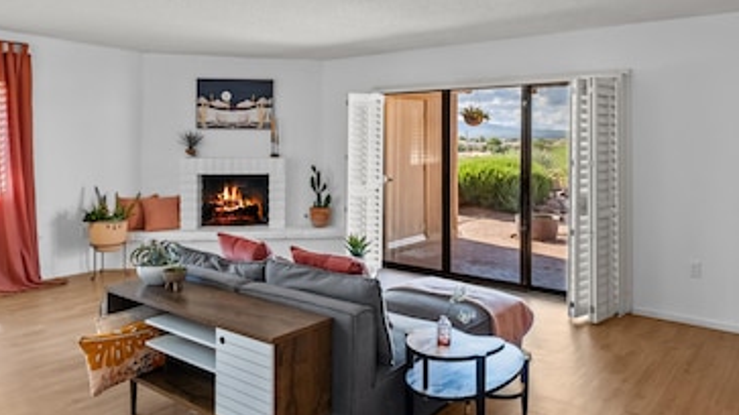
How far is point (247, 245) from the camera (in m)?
3.615
